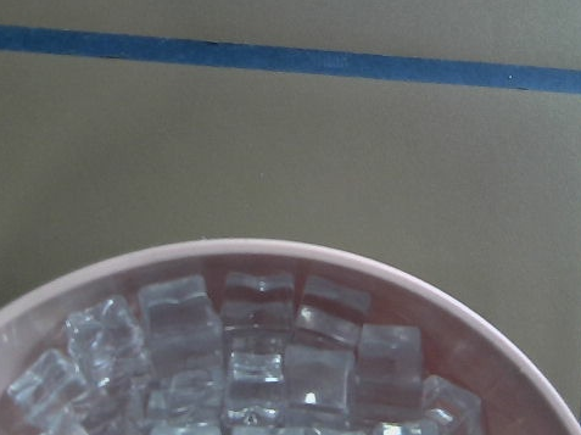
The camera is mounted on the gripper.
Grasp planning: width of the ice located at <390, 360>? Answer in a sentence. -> The real-world width of the ice located at <390, 360> is close to 0.9 inches.
